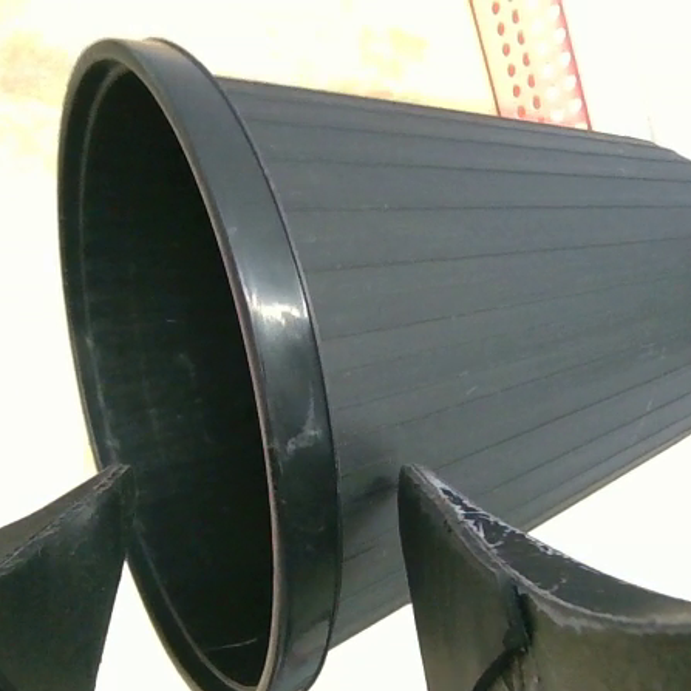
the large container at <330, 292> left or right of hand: Right.
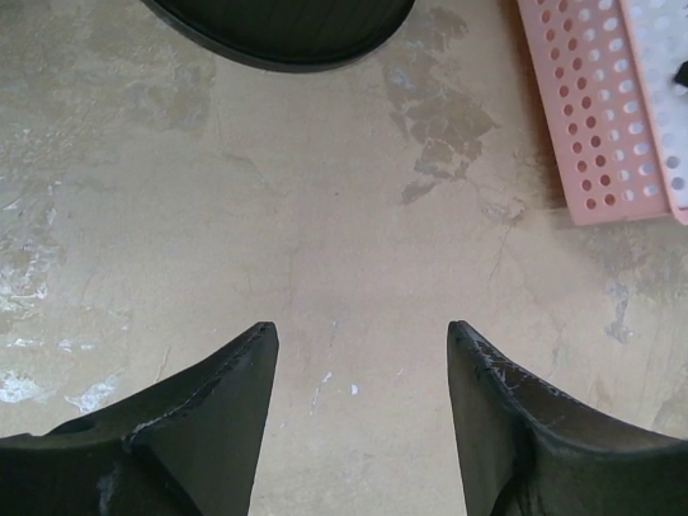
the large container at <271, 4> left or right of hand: Left.
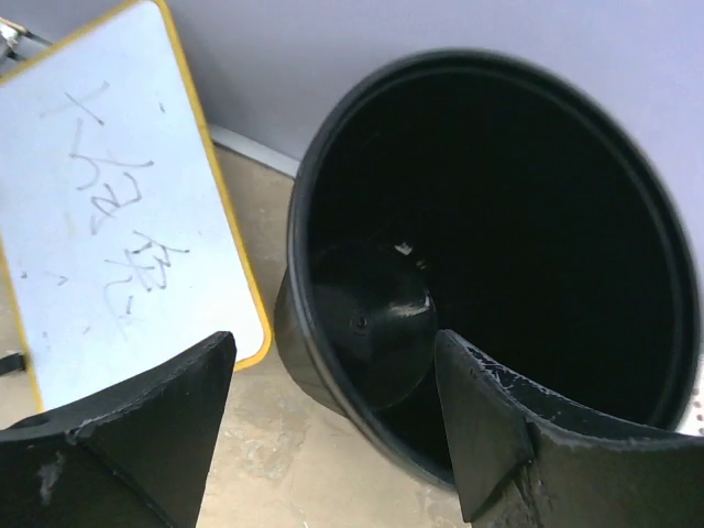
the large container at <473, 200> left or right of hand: Right.
